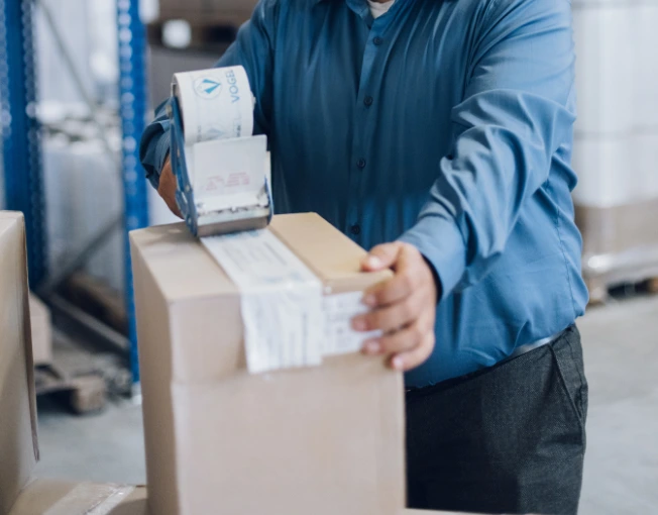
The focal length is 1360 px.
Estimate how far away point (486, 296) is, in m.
1.811
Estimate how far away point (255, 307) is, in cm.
140.7
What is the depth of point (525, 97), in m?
1.624
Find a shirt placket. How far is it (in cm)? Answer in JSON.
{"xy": [362, 124], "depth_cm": 187.6}
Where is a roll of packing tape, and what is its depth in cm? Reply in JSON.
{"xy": [214, 104], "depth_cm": 152.2}
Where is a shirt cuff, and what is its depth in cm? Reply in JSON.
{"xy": [440, 249], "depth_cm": 148.5}
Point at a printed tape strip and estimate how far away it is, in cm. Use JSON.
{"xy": [286, 303], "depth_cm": 140.9}
